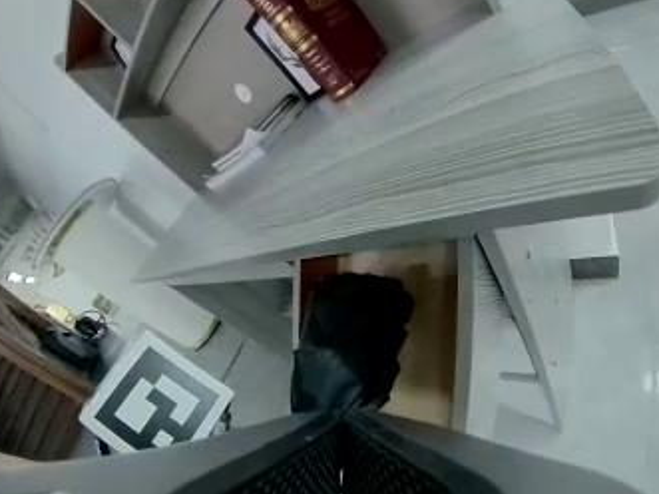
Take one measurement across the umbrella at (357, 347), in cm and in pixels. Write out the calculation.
True size ≈ 8.1 cm
Edge pixels: (301, 335), (398, 356)
Apparent size = √((398 - 301)² + (356 - 335)²) = 99 px
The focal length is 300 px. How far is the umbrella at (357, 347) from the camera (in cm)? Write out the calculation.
Distance from the camera = focal length × true size / apparent size = 300 × 8.1 / 99 = 24.5 cm
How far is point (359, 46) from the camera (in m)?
0.40
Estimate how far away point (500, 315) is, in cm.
23.2
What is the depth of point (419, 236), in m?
0.13
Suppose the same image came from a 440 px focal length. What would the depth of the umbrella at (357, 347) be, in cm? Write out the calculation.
Distance from the camera = focal length × true size / apparent size = 440 × 8.1 / 99 = 36.0 cm
